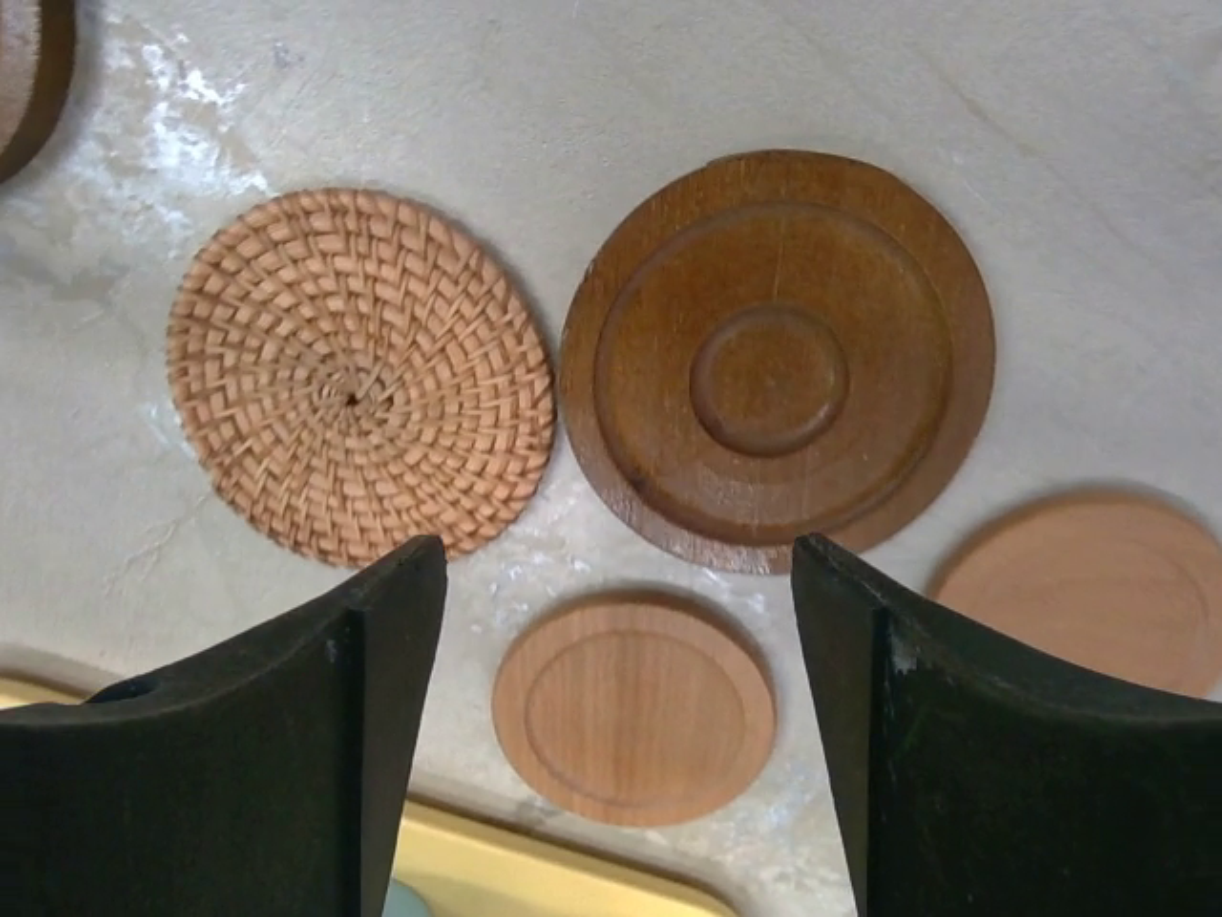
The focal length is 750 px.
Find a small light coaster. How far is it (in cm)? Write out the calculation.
Position in the image: (634, 709)
Opposite edges: (491, 707), (776, 707)
Apparent size = 776 − 491 = 285 px
Physical size ≈ 9.0 cm
Distance = focal length × physical size ÷ apparent size = 750 × 9.0 ÷ 285 = 23.7 cm
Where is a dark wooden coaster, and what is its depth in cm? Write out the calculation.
Position in the image: (778, 356)
Opposite edges: (564, 362), (991, 362)
Apparent size = 991 − 564 = 427 px
Physical size ≈ 10.7 cm
Distance = focal length × physical size ÷ apparent size = 750 × 10.7 ÷ 427 = 18.8 cm
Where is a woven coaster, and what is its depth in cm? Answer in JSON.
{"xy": [359, 400], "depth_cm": 20.5}
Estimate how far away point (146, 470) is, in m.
0.22
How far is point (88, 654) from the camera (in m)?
0.25
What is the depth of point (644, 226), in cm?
17.9
